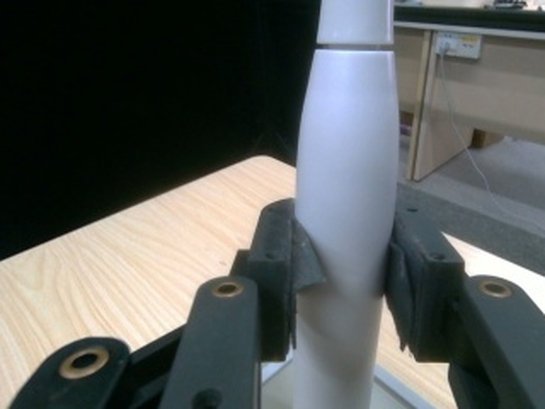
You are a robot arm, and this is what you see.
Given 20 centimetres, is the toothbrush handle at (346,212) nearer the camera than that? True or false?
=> True.
